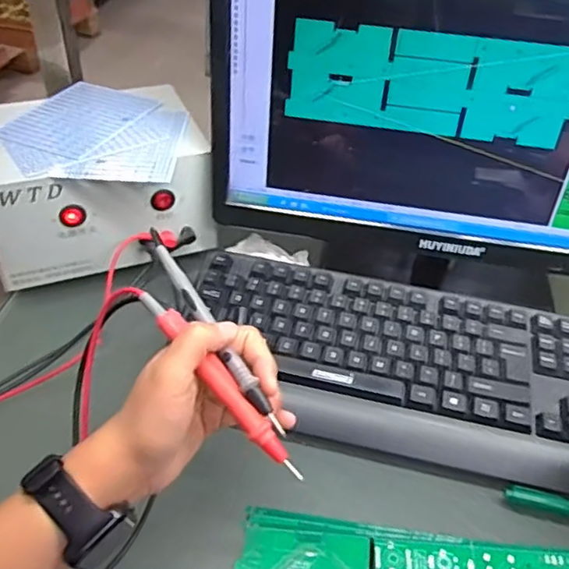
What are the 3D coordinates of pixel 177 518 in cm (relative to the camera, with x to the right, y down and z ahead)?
(-7.3, 16.0, 40.9)

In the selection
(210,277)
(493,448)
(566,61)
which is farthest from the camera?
(210,277)

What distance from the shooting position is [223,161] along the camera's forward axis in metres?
0.543

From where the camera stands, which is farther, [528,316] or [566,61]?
[528,316]

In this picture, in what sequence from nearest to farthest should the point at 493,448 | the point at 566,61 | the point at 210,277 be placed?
the point at 566,61 → the point at 493,448 → the point at 210,277

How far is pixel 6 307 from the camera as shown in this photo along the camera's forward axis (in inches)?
22.13

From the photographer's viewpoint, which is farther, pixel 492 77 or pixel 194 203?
pixel 194 203

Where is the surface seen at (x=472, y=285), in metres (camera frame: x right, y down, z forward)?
(0.196, 0.001, 0.624)

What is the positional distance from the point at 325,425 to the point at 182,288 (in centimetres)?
18.2

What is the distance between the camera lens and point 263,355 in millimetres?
372

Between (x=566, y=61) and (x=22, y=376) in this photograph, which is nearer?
(x=566, y=61)

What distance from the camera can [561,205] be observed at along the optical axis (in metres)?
0.507

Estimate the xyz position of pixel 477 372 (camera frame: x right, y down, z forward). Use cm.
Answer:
(15.5, 7.0, 48.1)

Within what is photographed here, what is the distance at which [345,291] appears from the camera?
0.536 meters

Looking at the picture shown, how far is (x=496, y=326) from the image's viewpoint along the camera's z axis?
513mm

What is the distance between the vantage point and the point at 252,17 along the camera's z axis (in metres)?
0.465

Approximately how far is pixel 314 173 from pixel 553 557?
49.6 centimetres

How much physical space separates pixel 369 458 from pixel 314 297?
14.6 centimetres

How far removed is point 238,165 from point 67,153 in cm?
15.1

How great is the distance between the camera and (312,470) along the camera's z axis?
1.456 ft

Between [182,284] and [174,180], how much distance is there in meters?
0.202

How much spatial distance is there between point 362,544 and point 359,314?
20.4 centimetres

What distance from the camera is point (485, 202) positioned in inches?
32.87
